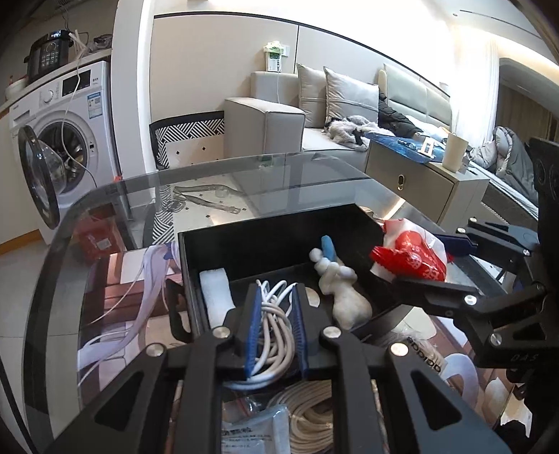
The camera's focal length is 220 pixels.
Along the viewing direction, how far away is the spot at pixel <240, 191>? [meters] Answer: The depth is 0.424 m.
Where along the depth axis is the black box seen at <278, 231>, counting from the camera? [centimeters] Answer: Somewhere near 20.1 cm.
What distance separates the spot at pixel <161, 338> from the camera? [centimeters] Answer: 15.8 cm, roughly.
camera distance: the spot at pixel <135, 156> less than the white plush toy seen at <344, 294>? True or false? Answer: False
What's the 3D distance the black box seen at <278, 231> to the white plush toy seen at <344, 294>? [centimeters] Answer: Roughly 8.3 cm.
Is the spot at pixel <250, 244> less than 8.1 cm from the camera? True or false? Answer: False
